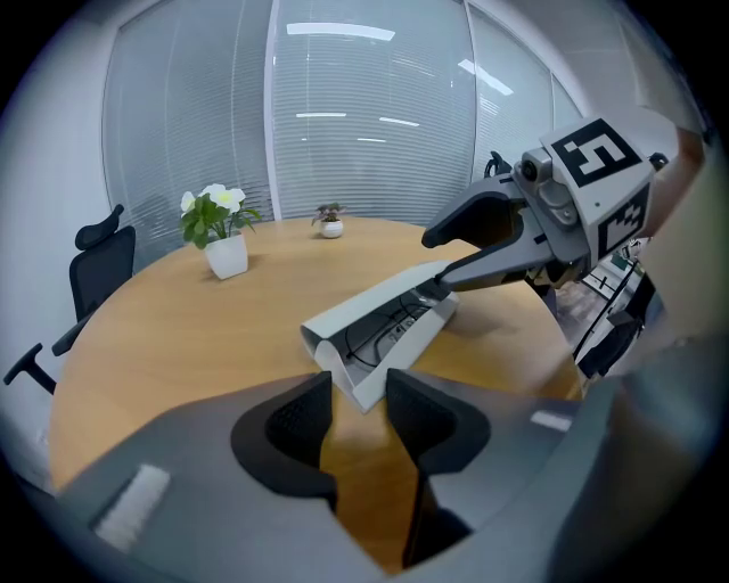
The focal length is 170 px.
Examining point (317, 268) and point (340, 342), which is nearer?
point (340, 342)

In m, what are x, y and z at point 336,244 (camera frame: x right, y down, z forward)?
(-0.058, -0.106, 0.398)

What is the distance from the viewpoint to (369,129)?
24.93 inches

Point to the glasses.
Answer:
(385, 331)

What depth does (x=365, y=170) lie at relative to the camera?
0.738 m

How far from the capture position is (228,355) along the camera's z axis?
0.133 metres

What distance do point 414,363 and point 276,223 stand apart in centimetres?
74.7

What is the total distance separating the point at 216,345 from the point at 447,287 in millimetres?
232

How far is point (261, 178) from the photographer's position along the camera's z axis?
0.643 meters

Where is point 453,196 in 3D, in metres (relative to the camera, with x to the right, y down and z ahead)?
(0.572, -0.570, 0.905)

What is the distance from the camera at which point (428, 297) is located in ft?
0.633

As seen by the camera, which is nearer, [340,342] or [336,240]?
[340,342]

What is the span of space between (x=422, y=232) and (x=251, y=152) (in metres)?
0.816

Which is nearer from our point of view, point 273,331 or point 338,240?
point 273,331

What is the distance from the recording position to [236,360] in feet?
0.427

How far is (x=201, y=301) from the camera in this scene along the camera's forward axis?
0.201 metres

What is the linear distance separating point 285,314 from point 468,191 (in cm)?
24.3

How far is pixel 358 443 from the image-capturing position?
0.083 m
